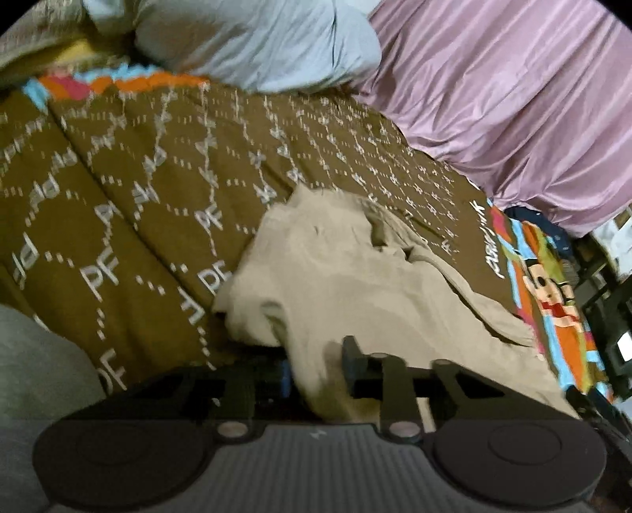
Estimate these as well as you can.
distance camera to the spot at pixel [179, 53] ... 43.8cm
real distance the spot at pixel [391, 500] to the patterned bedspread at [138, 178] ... 30.1cm
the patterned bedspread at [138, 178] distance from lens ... 23.6cm
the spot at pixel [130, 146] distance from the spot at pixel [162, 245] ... 16.1cm
